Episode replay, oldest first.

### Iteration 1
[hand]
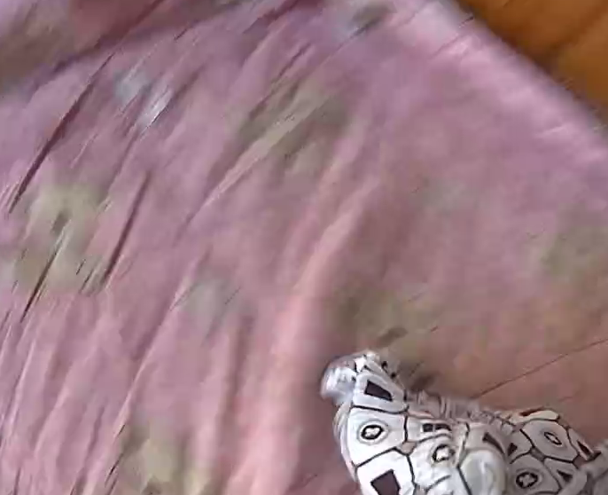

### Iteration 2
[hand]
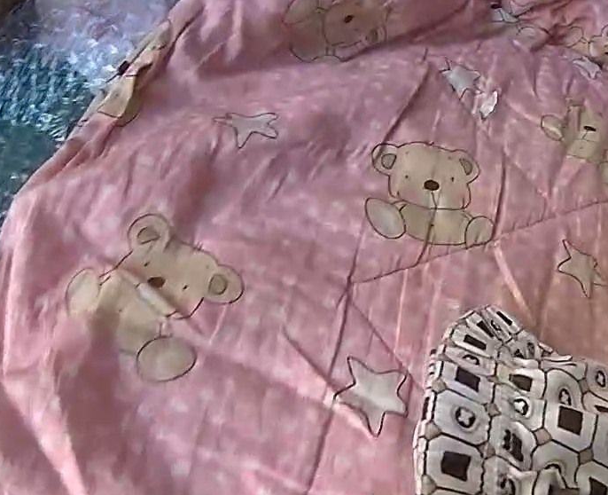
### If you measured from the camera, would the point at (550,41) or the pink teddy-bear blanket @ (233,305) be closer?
The pink teddy-bear blanket @ (233,305).

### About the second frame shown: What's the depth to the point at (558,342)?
20.9 centimeters.

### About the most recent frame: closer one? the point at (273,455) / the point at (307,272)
The point at (273,455).

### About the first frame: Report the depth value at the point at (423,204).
27.7 centimeters.

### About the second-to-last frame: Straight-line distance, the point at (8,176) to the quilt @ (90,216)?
5.2 centimeters.

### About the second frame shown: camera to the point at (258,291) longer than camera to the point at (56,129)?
Nope.

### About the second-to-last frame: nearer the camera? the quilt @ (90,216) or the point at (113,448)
The point at (113,448).

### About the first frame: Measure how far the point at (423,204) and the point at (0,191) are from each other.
21.5 centimeters.

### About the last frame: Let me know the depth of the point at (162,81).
23.3 centimeters.

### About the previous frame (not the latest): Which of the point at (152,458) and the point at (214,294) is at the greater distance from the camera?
The point at (214,294).

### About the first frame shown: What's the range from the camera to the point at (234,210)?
25.7 centimeters.

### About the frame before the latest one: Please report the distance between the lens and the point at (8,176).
24.3 centimeters.

